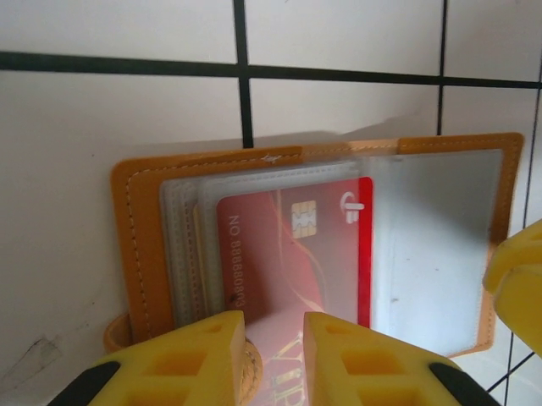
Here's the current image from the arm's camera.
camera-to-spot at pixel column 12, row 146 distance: 73 millimeters
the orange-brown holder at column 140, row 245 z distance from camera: 86 millimeters
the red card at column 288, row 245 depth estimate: 100 millimeters
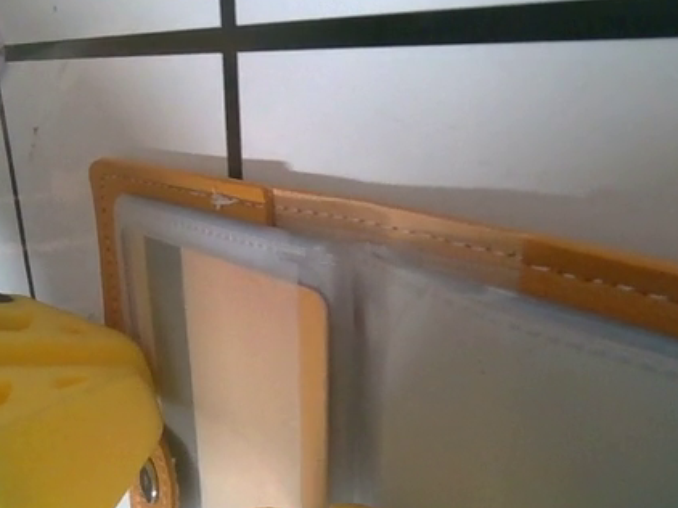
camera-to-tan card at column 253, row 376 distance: 105 millimeters
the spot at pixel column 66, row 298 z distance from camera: 169 millimeters
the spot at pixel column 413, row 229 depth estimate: 84 millimeters
